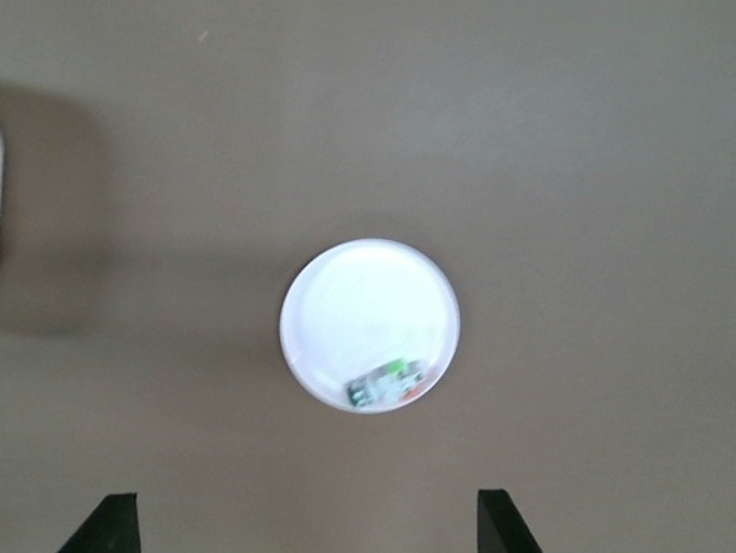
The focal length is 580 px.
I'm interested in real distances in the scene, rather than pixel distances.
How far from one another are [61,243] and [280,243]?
0.765ft

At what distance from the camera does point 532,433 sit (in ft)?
2.101

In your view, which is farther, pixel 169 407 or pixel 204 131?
pixel 169 407

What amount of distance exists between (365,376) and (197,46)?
37.6cm

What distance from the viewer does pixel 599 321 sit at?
0.621 meters

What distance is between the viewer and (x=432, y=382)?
61.3cm

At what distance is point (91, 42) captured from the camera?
567 millimetres

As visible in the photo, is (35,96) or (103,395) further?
(103,395)

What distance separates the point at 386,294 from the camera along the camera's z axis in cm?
60.7

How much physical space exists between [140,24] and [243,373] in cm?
37.1

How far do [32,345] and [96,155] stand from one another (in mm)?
220

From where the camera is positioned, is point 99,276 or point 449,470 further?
point 449,470

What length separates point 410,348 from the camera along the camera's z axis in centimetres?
61.5

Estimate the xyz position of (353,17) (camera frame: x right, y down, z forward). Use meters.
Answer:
(-0.014, -0.253, 0.568)

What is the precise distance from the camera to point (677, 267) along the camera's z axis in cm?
61.4

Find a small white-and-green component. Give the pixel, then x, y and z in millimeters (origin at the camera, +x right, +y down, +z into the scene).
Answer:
[386,374], at (19, 103, 602)

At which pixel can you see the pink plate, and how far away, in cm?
[371, 324], 61.2 cm

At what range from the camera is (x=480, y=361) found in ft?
2.054

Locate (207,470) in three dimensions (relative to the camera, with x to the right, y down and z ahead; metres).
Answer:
(-0.182, 0.220, 0.641)
